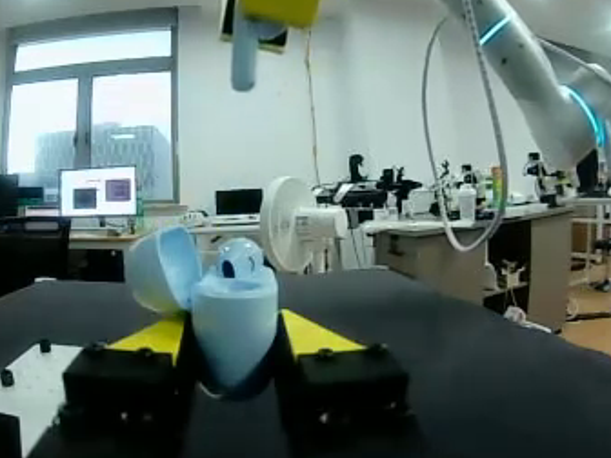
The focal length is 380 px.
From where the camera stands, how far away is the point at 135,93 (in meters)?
2.69

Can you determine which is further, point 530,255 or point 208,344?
point 530,255

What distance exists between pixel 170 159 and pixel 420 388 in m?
2.82

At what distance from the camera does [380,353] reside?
8.9 cm

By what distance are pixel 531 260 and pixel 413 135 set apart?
1553 millimetres

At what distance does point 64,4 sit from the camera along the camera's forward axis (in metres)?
2.05

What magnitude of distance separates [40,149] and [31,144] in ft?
0.36

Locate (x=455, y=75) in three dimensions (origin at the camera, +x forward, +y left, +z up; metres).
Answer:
(2.975, -1.362, 1.263)

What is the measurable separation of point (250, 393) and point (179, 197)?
277.4cm

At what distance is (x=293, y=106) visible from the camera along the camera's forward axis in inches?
111.04

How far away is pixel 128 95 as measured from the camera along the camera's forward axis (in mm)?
2675

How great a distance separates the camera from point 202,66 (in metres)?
2.67

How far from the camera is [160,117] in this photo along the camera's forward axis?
2735 millimetres

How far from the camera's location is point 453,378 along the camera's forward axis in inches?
10.57

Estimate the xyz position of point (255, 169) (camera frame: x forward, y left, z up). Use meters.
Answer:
(2.799, 0.369, 0.438)

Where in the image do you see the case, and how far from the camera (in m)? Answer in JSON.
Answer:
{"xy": [235, 304], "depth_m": 0.099}

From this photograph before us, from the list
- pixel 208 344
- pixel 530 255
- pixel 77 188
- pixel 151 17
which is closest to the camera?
pixel 208 344

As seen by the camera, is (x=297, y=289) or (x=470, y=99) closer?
(x=297, y=289)
